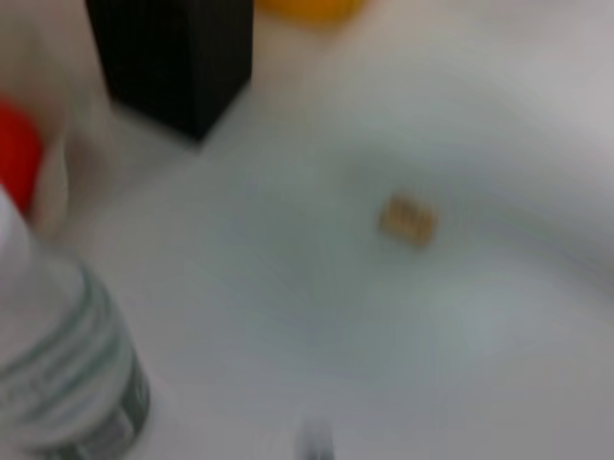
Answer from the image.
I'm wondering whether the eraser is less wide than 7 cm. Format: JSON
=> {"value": true}
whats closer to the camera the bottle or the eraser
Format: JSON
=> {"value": "bottle"}
